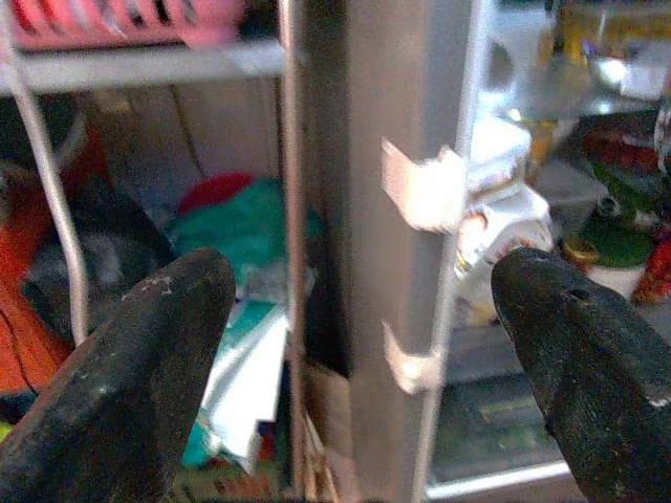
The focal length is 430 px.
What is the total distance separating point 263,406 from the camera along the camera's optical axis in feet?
1.532

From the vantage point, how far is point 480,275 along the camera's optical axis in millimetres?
453

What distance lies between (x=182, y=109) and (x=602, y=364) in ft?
2.415

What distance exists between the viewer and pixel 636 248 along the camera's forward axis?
1.637 feet

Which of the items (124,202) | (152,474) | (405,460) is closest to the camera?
(152,474)

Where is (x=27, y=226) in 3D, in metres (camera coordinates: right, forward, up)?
(-0.310, 0.422, 0.025)

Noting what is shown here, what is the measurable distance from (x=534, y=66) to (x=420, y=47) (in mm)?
353

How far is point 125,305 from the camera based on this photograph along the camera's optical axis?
68mm

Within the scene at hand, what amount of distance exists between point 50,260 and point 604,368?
483 mm

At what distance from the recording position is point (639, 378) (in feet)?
0.188

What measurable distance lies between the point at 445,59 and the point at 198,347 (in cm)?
17.0

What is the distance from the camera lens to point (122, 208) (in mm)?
497

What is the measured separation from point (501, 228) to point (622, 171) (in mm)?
253

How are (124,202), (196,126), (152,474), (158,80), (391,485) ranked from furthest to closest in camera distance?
(196,126)
(124,202)
(391,485)
(158,80)
(152,474)

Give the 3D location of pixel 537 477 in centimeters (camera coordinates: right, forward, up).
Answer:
(21.9, 46.5, -24.8)

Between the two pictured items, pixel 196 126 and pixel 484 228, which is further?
pixel 196 126

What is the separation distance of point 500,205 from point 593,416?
40.3 centimetres

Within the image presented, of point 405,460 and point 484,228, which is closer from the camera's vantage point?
point 405,460

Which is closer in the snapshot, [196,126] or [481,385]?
[481,385]

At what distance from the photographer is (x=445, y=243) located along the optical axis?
0.804 feet

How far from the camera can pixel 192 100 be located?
0.683 meters

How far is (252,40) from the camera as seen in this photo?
33.4 cm

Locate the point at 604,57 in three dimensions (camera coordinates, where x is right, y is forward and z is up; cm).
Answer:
(24.2, 38.3, 17.8)
